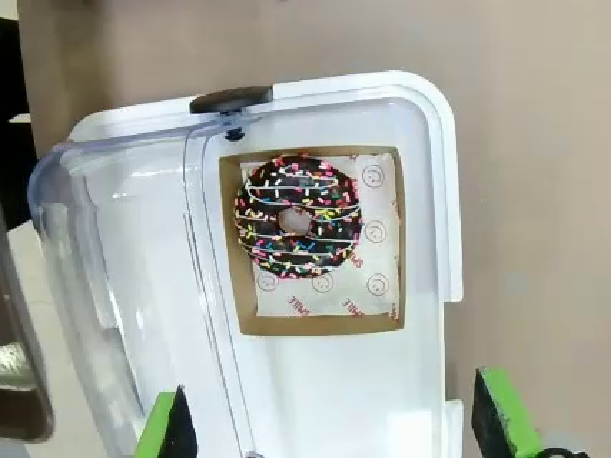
Quick one: depth of the spot at [581, 216]? No need to be exact. Reply in plain English.
Somewhere near 39 cm.
depth from camera for the spot at [301, 128]
No need to be exact. Reply in plain English.
I'd estimate 37 cm.
Camera-to-spot at [112, 359] range? No need to be exact. Reply in plain English.
It's about 44 cm away.
I'd like to know which is nearer the camera: the spot at [321, 185] or the spot at [568, 314]. Reply in plain English.
The spot at [321, 185] is nearer.
What's the camera depth reading for the spot at [378, 222]? No need to be exact. Reply in plain English.
The spot at [378, 222] sits about 38 cm away.
Give me the range from the camera to the spot at [225, 329]. No need to be exact. Reply in plain English.
It's about 44 cm away.
